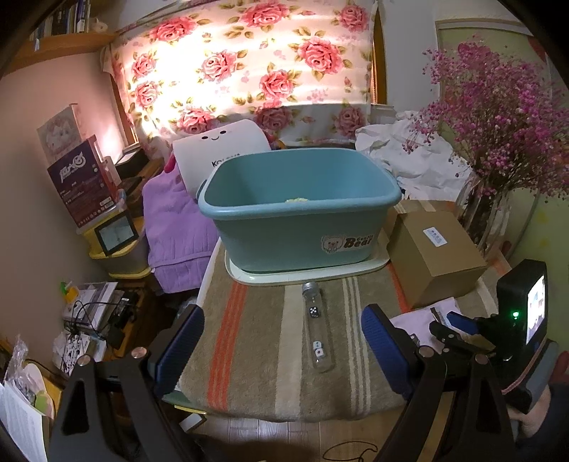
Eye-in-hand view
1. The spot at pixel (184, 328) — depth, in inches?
Roughly 3.5 in from the viewpoint.
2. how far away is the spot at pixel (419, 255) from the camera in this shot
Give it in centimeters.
Roughly 28.1 cm.
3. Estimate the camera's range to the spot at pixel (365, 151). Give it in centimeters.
It's about 79.6 cm away.
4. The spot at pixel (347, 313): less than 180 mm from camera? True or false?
False.
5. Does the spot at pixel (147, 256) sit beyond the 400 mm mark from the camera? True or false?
True.
